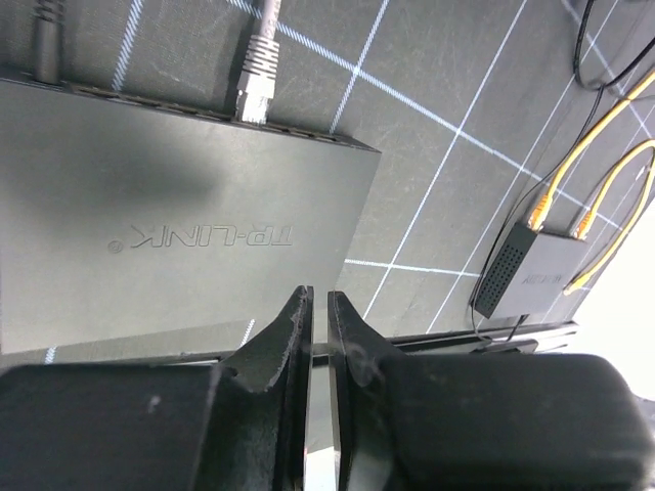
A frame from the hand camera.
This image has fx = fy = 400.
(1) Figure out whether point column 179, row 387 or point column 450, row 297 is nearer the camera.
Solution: point column 179, row 387
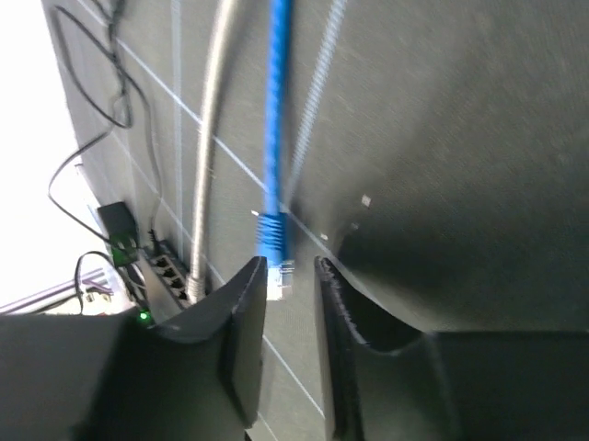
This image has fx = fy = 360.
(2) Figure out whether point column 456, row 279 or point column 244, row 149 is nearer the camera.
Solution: point column 456, row 279
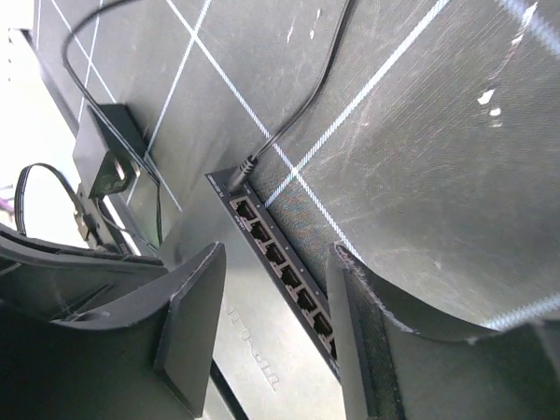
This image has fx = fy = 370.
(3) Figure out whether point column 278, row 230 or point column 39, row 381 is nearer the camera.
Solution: point column 39, row 381
